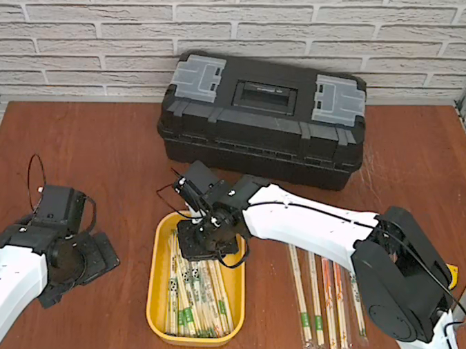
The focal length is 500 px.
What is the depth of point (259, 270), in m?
0.956
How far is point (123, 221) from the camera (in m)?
1.019
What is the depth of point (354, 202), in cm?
105.9
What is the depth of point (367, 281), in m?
0.537
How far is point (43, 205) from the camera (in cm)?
69.3
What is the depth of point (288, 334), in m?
0.880
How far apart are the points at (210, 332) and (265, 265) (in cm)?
17.3
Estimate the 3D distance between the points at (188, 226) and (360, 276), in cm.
37.0
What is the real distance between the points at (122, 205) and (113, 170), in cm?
9.7
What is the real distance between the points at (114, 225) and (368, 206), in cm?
53.0
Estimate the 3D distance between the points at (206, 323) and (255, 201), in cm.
31.1
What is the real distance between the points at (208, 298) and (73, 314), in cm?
24.3
